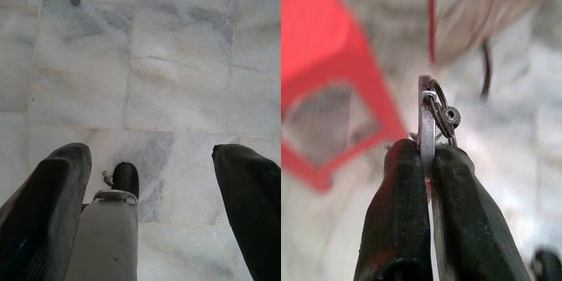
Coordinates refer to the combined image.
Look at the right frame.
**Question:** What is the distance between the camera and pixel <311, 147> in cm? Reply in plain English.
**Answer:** Along the camera's viewing axis, pixel <311, 147> is 80 centimetres out.

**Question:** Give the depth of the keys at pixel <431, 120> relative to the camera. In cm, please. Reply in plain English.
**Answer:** From the look of it, the keys at pixel <431, 120> are 9 centimetres from the camera.

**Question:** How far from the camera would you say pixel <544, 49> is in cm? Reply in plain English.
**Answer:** In this image, the depth of pixel <544, 49> is roughly 89 centimetres.

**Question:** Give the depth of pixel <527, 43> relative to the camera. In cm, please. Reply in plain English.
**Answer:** Pixel <527, 43> is at a depth of 90 centimetres.

